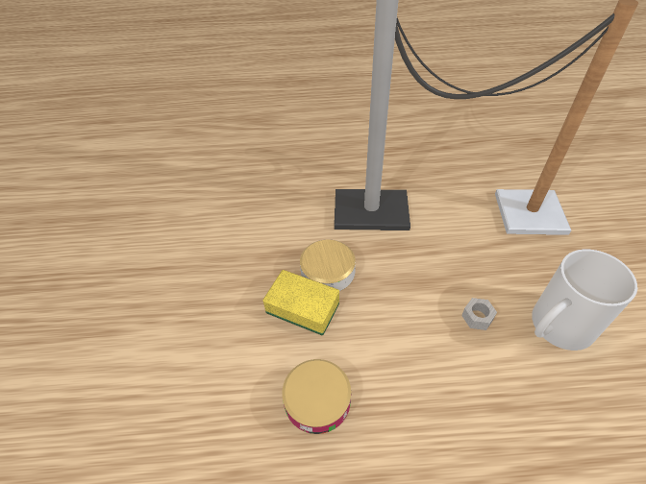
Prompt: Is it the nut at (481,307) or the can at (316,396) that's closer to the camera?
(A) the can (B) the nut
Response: (A) the can

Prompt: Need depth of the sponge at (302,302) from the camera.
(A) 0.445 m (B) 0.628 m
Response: (B) 0.628 m

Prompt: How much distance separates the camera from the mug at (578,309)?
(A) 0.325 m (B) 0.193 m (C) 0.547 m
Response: (C) 0.547 m

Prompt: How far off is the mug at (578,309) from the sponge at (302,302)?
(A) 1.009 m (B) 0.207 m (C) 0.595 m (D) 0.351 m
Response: (D) 0.351 m

